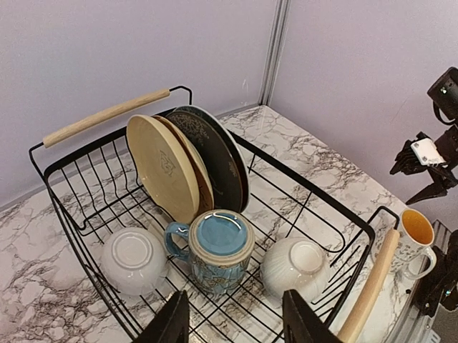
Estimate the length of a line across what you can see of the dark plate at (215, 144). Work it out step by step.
True size ≈ 18.7 cm
Edge pixels: (187, 106), (244, 209)
Size in pixels = sqrt((244 - 187)^2 + (209 - 106)^2) = 118 px
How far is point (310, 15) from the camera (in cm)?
59.9
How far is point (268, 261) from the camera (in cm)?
35.1
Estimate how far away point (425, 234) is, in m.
0.363
